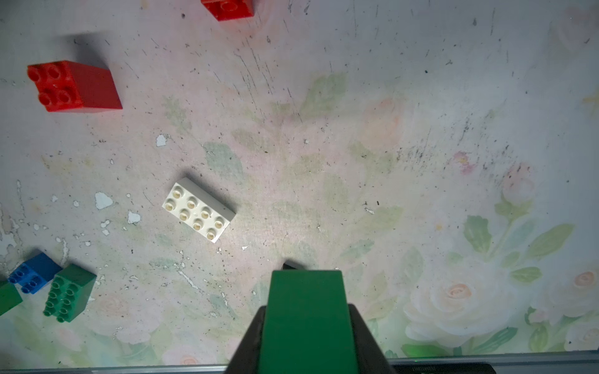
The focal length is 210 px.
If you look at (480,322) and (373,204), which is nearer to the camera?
(373,204)

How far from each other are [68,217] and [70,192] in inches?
1.22

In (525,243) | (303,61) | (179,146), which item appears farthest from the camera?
(525,243)

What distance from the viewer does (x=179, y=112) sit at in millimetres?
207

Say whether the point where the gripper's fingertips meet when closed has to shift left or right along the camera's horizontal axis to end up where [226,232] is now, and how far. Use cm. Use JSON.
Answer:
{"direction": "left", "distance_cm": 8.9}

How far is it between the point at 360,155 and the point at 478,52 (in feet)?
0.425

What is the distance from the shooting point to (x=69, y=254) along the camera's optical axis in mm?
258

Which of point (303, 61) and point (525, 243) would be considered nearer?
point (303, 61)

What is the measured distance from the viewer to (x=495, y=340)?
0.945 feet

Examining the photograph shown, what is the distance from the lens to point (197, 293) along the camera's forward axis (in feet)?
0.894

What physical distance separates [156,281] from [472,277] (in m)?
0.394

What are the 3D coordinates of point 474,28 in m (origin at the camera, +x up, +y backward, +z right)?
(0.133, -0.181, 0.148)

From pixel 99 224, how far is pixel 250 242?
0.176 meters

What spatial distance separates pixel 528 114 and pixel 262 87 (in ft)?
0.836

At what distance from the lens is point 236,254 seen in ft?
0.832

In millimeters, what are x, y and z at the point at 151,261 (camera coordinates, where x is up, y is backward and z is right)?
(-78, -259, -187)

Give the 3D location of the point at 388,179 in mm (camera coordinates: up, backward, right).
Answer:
(13, -222, 90)

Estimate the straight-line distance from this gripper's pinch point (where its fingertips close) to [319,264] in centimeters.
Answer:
16.4

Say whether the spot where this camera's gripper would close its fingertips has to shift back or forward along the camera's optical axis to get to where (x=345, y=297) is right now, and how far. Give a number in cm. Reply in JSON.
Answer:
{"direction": "back", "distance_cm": 1.8}

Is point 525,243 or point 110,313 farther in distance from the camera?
point 110,313

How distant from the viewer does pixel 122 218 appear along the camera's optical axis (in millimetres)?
242

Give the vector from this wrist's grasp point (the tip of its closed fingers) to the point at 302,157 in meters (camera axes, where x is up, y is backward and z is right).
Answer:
(0.084, -0.122, -0.001)

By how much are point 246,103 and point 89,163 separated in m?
0.182

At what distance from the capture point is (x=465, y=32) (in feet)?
0.597

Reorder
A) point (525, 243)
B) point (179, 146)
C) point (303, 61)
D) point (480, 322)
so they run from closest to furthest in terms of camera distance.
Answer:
1. point (303, 61)
2. point (179, 146)
3. point (525, 243)
4. point (480, 322)

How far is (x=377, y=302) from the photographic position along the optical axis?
271 mm

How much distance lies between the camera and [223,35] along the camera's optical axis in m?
0.186
